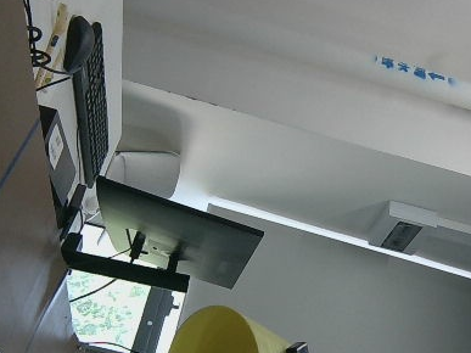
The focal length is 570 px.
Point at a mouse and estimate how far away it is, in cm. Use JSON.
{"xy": [79, 41], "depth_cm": 107.1}
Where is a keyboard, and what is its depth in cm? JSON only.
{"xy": [90, 78], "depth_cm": 121.5}
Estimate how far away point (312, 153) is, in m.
2.525
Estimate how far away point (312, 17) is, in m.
2.743
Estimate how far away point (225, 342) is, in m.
0.407
